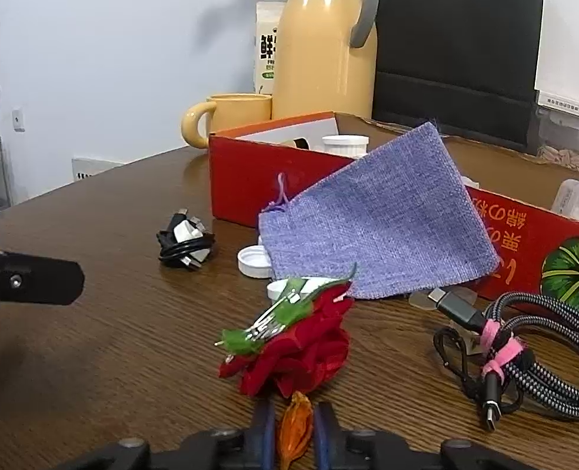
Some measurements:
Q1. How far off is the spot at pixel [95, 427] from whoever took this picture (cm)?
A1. I'd estimate 15.5 cm.

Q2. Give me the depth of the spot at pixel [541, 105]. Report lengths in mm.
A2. It's about 493 mm away.

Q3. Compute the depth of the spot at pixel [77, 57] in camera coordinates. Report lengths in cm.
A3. Looks like 112.9 cm.

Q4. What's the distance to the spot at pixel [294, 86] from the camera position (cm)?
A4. I'd estimate 56.1 cm.

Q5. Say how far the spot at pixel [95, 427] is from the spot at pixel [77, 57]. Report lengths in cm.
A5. About 128.2 cm apart.

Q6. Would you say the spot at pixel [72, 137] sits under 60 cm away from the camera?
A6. No

